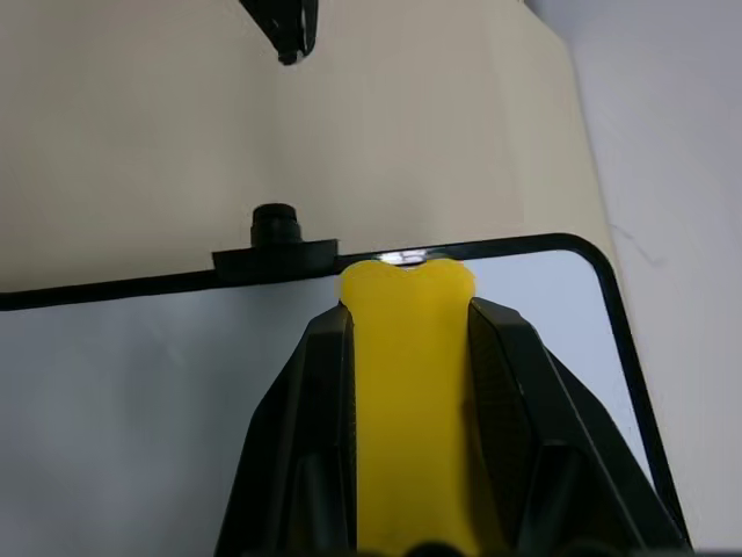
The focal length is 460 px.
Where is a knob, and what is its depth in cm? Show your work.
Location: (275, 221)
Opposite edges: (252, 226), (297, 221)
Size in pixels = √((297 − 252)² + (226 − 221)²) = 45 px
Actual size ≈ 1.1 cm
Depth = focal length × actual size / size in pixels = 460 × 1.1 / 45 = 11.2 cm
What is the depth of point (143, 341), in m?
0.103
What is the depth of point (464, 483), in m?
0.080
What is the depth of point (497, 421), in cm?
7.6
